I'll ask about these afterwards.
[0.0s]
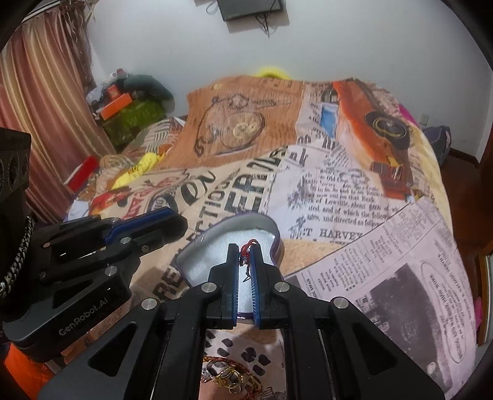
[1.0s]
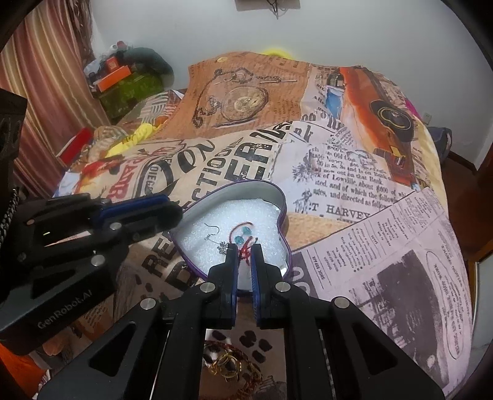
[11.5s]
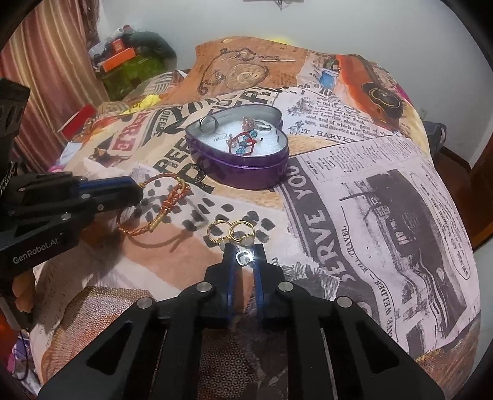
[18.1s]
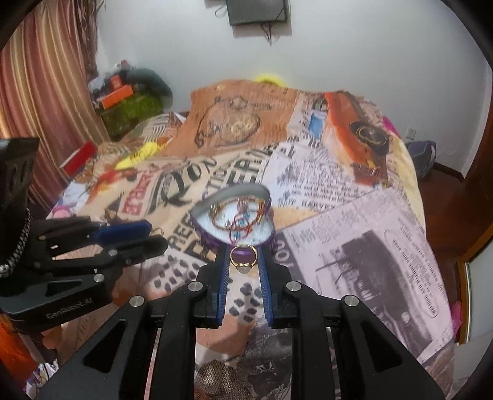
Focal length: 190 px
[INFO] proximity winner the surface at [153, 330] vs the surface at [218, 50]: The surface at [153, 330].
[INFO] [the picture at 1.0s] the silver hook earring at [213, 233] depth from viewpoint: 154 mm.
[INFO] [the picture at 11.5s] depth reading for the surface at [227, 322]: 61 mm.
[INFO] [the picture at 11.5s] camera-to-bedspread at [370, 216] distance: 125 mm.
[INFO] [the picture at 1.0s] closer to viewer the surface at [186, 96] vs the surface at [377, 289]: The surface at [377, 289].
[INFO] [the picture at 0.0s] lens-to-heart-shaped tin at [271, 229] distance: 169 mm.
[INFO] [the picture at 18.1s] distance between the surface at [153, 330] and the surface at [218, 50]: 1557 mm.
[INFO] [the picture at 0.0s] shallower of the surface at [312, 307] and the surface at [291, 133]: The surface at [312, 307].
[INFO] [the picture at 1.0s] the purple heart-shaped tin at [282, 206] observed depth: 149 mm.
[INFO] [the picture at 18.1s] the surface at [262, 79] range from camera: 1161 mm.
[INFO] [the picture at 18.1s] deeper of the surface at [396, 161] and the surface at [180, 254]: The surface at [396, 161].
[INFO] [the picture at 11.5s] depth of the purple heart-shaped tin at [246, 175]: 147 mm.
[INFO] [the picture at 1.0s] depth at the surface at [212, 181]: 211 mm.
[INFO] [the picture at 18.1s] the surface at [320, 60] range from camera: 921 mm.
